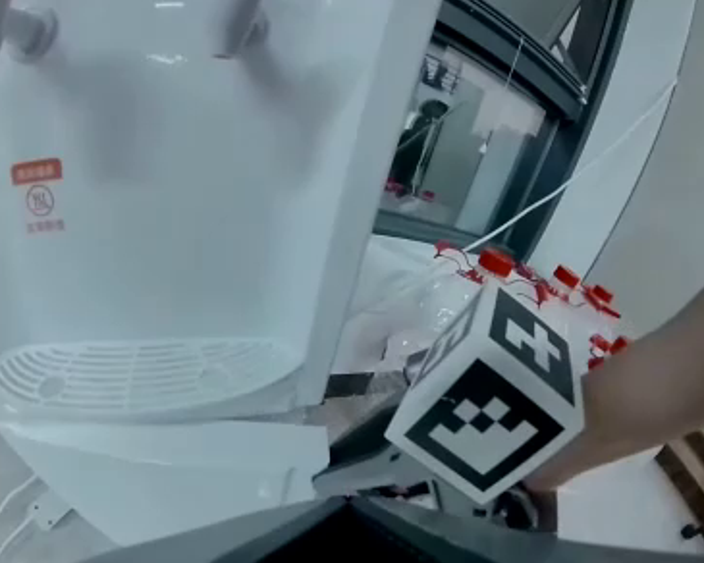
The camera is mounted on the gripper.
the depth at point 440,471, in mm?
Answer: It's about 112 mm away.
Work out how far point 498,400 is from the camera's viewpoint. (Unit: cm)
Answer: Maybe 10.1 cm.
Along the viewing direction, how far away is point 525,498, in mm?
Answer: It's roughly 135 mm from the lens.
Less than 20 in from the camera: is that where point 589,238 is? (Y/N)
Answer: N
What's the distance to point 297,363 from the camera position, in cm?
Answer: Point 297,363 sits about 22.3 cm away.
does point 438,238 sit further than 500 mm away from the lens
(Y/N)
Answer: Y
